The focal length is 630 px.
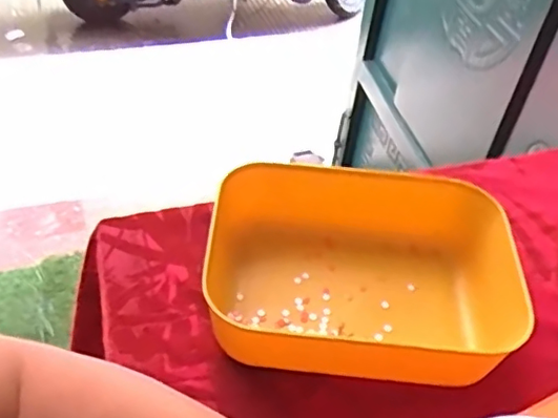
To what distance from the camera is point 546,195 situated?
52.9 centimetres

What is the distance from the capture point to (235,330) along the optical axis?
35.4cm

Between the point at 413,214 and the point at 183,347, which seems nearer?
the point at 183,347

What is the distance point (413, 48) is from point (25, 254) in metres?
1.060

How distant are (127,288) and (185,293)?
0.131 feet

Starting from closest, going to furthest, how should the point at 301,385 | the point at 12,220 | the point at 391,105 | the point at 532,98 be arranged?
the point at 301,385 → the point at 532,98 → the point at 391,105 → the point at 12,220

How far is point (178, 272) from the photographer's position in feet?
1.435

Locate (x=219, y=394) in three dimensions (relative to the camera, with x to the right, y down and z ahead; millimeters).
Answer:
(-37, 114, 386)

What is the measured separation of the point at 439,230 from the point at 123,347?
9.30 inches

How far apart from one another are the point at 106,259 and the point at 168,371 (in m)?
0.100

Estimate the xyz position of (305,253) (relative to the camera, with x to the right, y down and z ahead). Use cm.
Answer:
(1.9, 3.2, 45.7)

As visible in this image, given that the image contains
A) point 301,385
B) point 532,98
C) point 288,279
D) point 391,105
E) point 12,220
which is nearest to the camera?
point 301,385

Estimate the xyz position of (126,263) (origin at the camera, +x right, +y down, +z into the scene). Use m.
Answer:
(-0.107, 0.038, 0.439)

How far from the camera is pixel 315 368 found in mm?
375

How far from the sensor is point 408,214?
0.461 m

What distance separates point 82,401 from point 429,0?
106.0cm

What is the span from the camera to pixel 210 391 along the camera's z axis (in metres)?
0.386

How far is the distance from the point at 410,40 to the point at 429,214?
856 millimetres

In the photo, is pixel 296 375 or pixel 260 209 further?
pixel 260 209

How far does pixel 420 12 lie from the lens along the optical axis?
119.8 cm

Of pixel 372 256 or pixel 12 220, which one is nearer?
pixel 372 256

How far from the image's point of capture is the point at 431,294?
444 mm

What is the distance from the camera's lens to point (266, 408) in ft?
1.259
